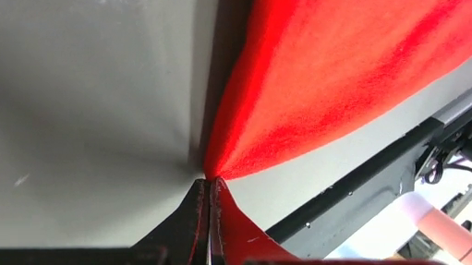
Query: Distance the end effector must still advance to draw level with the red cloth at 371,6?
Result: about 5 cm
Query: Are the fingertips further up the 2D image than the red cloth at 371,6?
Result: nope
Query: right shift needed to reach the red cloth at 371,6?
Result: yep
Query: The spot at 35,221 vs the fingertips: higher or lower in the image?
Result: lower
